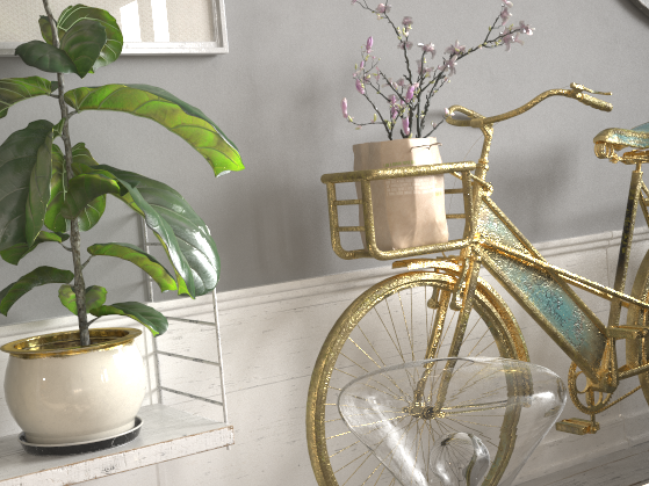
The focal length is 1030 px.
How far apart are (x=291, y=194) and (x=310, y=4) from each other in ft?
1.42

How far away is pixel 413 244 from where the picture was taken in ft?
7.09

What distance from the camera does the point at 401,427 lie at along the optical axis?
1.80 meters

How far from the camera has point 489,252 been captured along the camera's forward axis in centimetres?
234

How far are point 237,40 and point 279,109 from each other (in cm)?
18

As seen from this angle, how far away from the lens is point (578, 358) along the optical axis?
250cm

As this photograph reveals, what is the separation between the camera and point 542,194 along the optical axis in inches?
107

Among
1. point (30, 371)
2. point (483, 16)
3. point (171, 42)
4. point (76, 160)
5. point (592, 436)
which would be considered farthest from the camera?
point (592, 436)

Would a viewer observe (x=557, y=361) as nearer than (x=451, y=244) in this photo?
No

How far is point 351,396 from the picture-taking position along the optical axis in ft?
6.30

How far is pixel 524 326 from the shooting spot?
2.68 m

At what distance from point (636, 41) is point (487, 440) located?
159cm

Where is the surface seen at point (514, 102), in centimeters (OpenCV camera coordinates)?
(49, -36, 266)

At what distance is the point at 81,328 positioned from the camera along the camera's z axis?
1.77 metres

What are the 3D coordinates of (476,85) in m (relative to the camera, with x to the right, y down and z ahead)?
(0.38, -0.40, 2.59)

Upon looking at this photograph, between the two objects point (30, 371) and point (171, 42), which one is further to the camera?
point (171, 42)

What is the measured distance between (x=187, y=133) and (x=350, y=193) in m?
0.64

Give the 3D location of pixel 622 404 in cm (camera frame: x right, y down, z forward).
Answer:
(83, 45, 290)

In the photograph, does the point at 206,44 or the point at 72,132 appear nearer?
the point at 72,132

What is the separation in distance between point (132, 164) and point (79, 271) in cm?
35

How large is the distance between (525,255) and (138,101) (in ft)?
3.38

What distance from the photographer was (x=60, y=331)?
1943 millimetres

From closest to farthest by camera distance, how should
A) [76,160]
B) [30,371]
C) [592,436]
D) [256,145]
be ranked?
[30,371]
[76,160]
[256,145]
[592,436]
